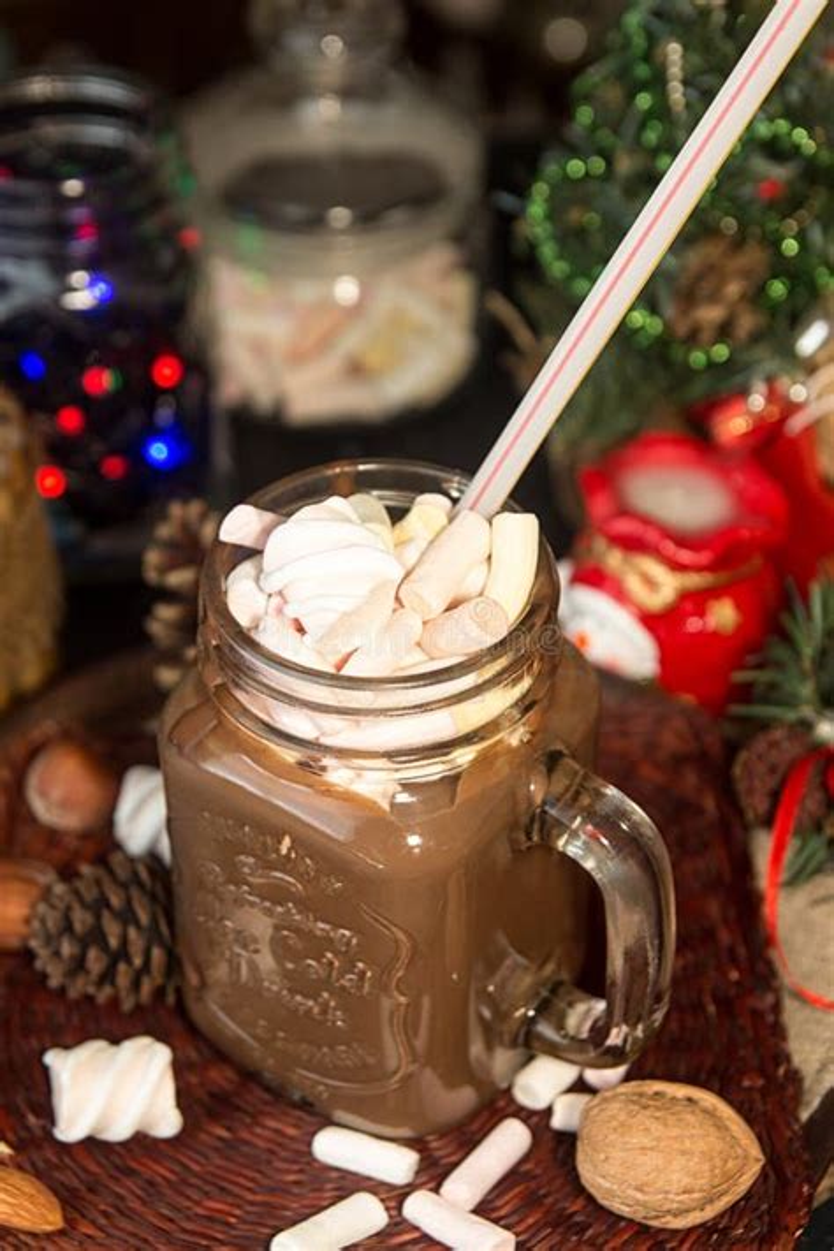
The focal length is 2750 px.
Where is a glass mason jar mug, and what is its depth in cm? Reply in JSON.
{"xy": [405, 857], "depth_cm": 55.8}
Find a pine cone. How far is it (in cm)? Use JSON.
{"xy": [176, 585], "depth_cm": 68.5}
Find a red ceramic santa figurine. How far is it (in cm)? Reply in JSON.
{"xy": [678, 563], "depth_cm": 70.7}
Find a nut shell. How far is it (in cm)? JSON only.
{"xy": [665, 1153], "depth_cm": 58.2}
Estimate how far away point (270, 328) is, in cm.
84.6
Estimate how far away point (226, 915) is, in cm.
59.5
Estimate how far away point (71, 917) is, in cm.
64.1
